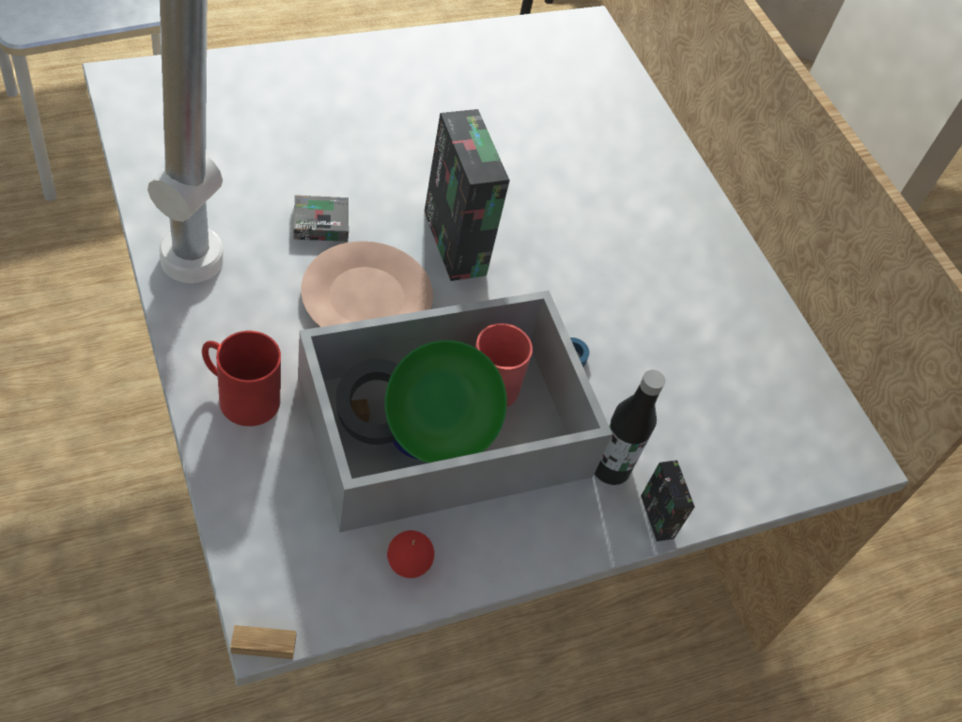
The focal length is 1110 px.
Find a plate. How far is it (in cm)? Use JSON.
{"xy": [364, 284], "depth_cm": 177.0}
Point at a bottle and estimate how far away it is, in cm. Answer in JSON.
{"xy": [630, 430], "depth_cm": 151.3}
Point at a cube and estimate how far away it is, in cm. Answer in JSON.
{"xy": [361, 409], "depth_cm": 160.4}
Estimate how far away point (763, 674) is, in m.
2.23
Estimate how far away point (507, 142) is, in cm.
201.9
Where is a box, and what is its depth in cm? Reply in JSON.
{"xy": [320, 218], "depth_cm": 180.9}
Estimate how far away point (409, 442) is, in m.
1.52
